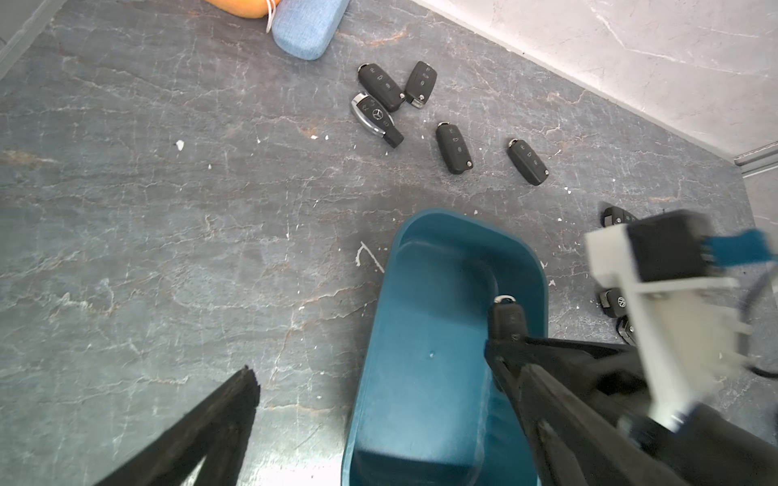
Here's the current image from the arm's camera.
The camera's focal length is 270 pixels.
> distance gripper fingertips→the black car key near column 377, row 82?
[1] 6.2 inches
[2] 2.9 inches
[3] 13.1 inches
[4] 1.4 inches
3
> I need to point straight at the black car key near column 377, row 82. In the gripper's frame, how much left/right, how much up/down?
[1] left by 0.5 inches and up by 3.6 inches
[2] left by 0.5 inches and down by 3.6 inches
1
